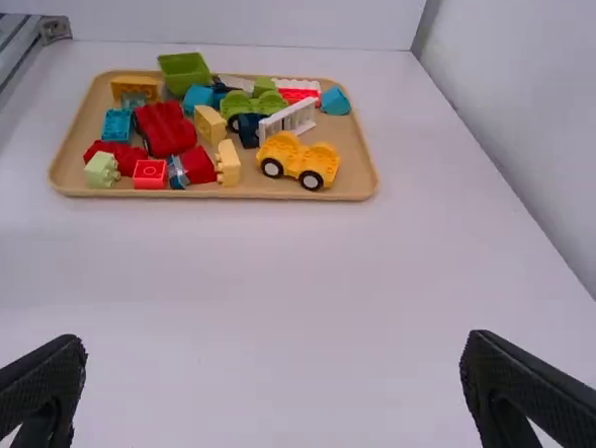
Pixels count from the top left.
Input: If a pointer moved straight across the picture from right to left, would it pass the red block located at (149, 173) before the black-and-white wheel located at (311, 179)?
Output: No.
Input: In a copy of this image mirrored top-to-bottom, is the red block located at (149, 173) to the left or right of the black-and-white wheel?
Output: Left.
